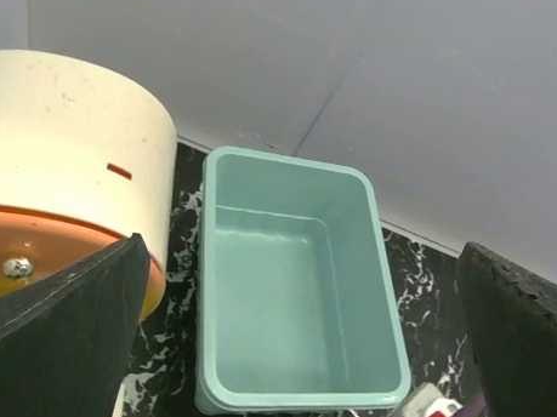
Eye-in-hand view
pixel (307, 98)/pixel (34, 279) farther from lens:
Pixel (307, 98)
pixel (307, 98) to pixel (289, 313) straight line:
287 millimeters
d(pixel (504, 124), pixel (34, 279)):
577 millimeters
